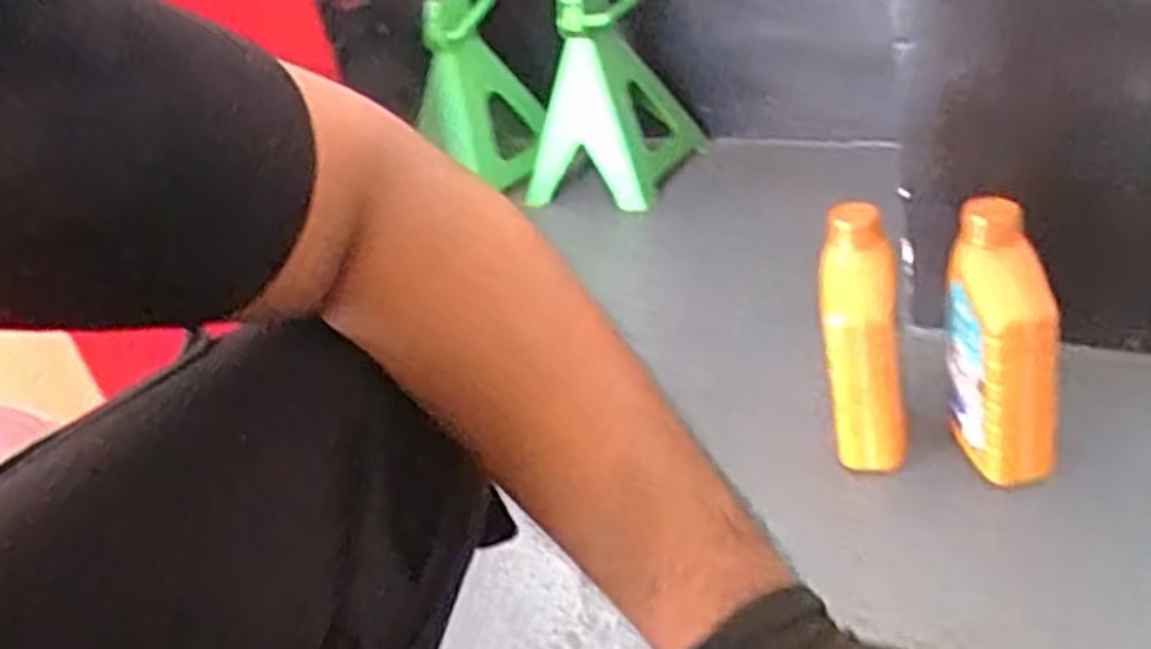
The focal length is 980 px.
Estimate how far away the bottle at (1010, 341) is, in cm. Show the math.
Edge pixels: (1003, 198), (1003, 487)
Actual size ≈ 23.9 cm
Apparent size = 487 - 198 = 289 px
Depth = focal length · actual size / apparent size = 980 · 23.9 / 289 = 81.0 cm
